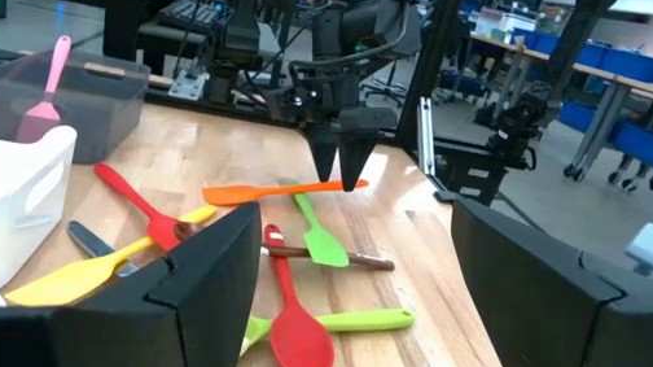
**Under 20 cm from my fingertips to the orange utensil at pixel x=222, y=195?
1) No
2) Yes**
1

**whats the distance gripper tips -> the pink spatula at pixel x=43, y=118
1) 83.3 cm
2) 44.8 cm**
2

